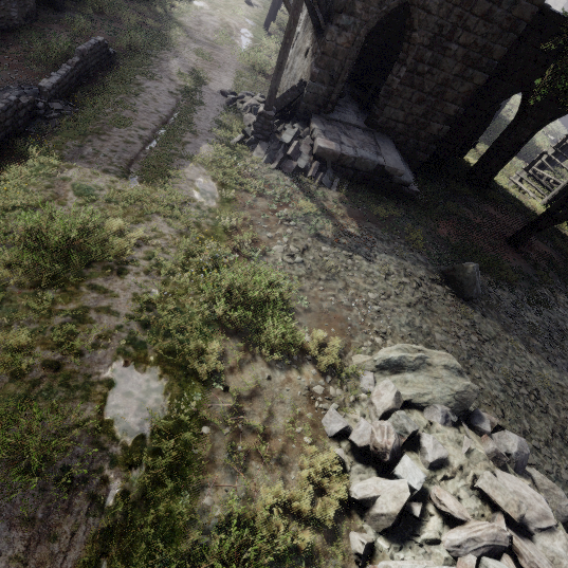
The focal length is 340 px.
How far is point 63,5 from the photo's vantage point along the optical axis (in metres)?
13.8

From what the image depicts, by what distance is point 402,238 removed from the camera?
1081 cm

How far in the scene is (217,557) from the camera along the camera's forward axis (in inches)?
152

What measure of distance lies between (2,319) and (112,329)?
58.3 inches

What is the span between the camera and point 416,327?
8.14 metres

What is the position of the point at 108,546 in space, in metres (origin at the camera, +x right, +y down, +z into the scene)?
(-1.92, 2.86, 3.84)

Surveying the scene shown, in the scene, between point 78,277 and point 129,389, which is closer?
point 129,389

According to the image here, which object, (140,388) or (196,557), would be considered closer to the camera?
(196,557)

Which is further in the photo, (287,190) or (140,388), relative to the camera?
(287,190)

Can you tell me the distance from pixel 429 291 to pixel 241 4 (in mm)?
26240

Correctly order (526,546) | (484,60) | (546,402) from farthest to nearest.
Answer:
(484,60)
(546,402)
(526,546)

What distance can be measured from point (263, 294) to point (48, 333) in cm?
356

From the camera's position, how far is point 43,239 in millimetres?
5652

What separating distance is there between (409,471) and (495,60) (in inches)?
527

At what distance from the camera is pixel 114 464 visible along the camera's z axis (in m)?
4.32

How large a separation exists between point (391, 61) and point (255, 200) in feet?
41.1

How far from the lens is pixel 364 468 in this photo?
5378mm

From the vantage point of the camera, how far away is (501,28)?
10.6 metres

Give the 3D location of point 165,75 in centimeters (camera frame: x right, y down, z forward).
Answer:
(-455, -803, 1270)

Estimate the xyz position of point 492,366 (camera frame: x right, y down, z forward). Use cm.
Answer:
(502, 197, 823)

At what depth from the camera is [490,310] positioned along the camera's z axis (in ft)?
32.3

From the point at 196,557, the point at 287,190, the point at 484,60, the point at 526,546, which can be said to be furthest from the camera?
the point at 484,60

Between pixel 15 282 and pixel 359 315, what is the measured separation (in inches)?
255
